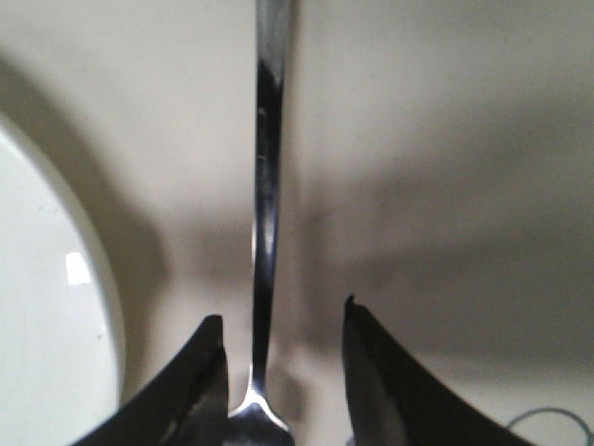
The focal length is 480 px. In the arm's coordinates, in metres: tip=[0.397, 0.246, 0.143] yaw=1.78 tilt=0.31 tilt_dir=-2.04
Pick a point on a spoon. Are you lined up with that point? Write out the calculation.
Spoon: at (258, 437)
Going straight down, the gripper lands at: (307, 312)
Gap right in the picture ≈ -0.012 m
Gap up in the picture ≈ -0.034 m
Picture right, in the arm's axes = (cos(yaw), sin(yaw)) = (cos(1.78), sin(1.78)) = (-0.208, 0.978)
Picture up, in the arm's axes = (-sin(yaw), cos(yaw)) = (-0.978, -0.208)
Move = gap right × picture right + gap up × picture up = -0.012 × (-0.208, 0.978) + (-0.034) × (-0.978, -0.208) = (0.036, -0.005) m
New position = tip + move = (0.397, 0.246) + (0.036, -0.005) = (0.433, 0.241) m
Length of the move = √(0.036² + (-0.005)²) = 0.036 m
Lined up (within 0.02 m)? 0.036 ≥ 0.02, so no
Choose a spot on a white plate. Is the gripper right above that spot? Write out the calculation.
White plate: at (44, 337)
Going straight down, the gripper lands at: (307, 312)
Gap right in the picture ≈ -0.084 m
Gap up in the picture ≈ -0.012 m
Picture right, in the arm's axes = (cos(yaw), sin(yaw)) = (cos(1.78), sin(1.78)) = (-0.208, 0.978)
Picture up, in the arm's axes = (-sin(yaw), cos(yaw)) = (-0.978, -0.208)
Move = gap right × picture right + gap up × picture up = -0.084 × (-0.208, 0.978) + (-0.012) × (-0.978, -0.208) = (0.029, -0.080) m
New position = tip + move = (0.397, 0.246) + (0.029, -0.080) = (0.426, 0.166) m
Length of the move = √(0.029² + (-0.080)²) = 0.085 m
Lined up (within 0.02 m)? 0.085 ≥ 0.02, so no
